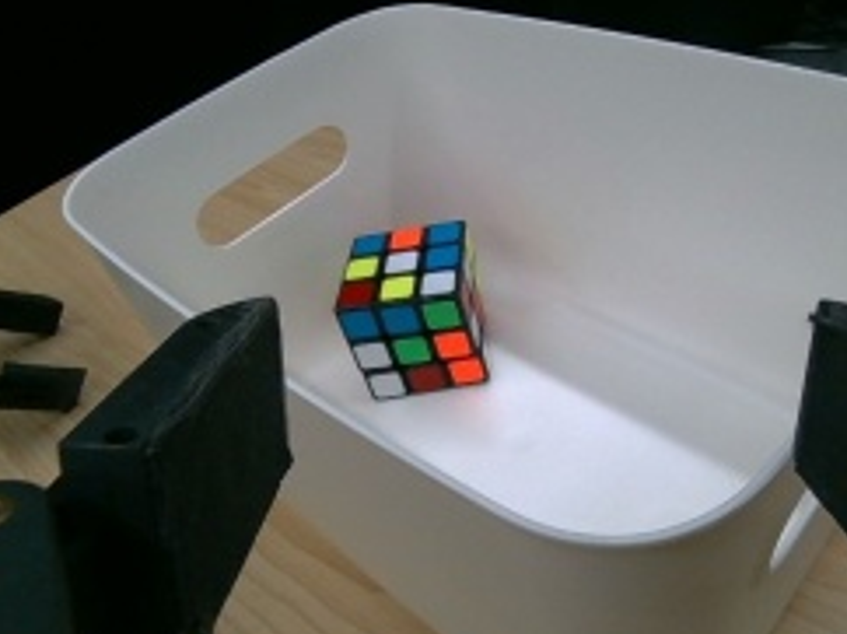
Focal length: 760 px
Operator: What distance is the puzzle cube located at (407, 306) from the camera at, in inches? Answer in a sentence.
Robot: The camera is separated from the puzzle cube located at (407, 306) by 12.9 in.
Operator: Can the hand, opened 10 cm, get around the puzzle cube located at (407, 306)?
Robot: Yes.
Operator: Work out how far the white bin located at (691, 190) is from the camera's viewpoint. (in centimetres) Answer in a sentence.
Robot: Seen from the camera, the white bin located at (691, 190) lies at a depth of 30.3 cm.
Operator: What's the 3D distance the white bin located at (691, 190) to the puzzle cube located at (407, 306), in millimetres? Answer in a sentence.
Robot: The estimated distance from the puzzle cube located at (407, 306) to the white bin located at (691, 190) is 126 mm.
